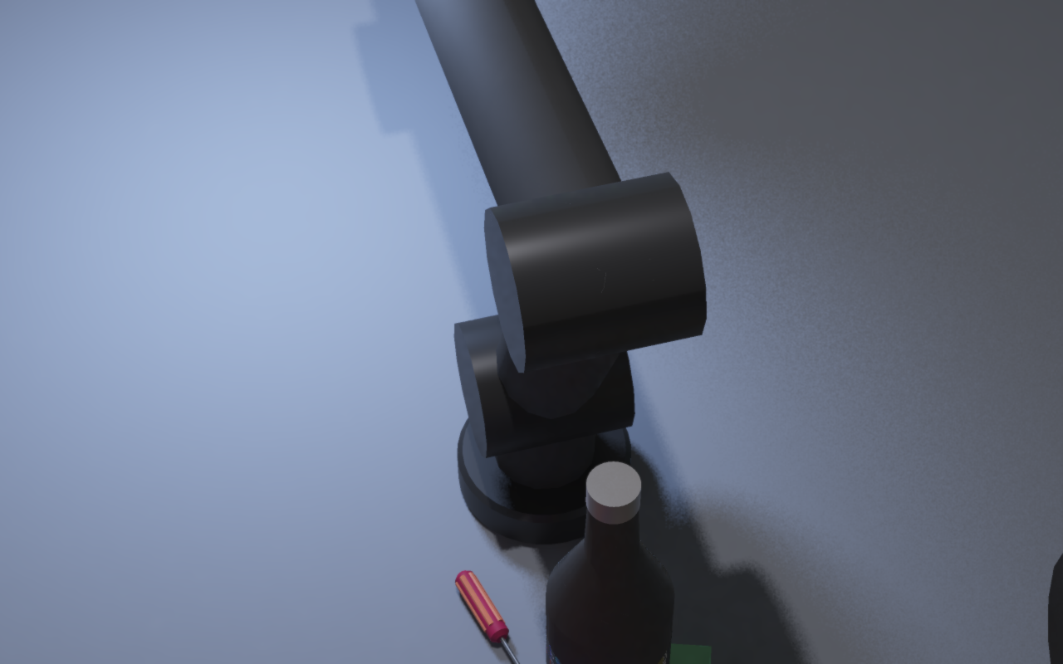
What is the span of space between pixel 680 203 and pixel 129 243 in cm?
65.9

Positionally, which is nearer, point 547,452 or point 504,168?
point 504,168

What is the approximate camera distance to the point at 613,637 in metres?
1.22

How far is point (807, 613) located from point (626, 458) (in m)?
0.17

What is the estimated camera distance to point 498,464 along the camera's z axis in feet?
4.87

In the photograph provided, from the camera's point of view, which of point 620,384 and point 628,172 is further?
point 628,172

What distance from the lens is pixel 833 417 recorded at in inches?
61.24

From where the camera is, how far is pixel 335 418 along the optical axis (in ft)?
5.12

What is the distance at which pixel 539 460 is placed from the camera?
1.45 m

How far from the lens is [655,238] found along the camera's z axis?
1134 millimetres

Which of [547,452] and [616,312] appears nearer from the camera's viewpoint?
[616,312]

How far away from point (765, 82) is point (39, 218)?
1.988 feet

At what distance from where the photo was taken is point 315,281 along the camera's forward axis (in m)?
1.64

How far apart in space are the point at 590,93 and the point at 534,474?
0.43 metres

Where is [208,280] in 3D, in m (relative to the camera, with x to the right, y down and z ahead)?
(-0.251, -0.040, 1.645)

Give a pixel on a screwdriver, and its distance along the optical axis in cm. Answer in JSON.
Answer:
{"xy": [483, 609], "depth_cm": 143.8}

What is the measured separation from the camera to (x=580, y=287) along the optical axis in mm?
1127

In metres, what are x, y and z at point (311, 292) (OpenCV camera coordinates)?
(-0.170, -0.030, 1.636)
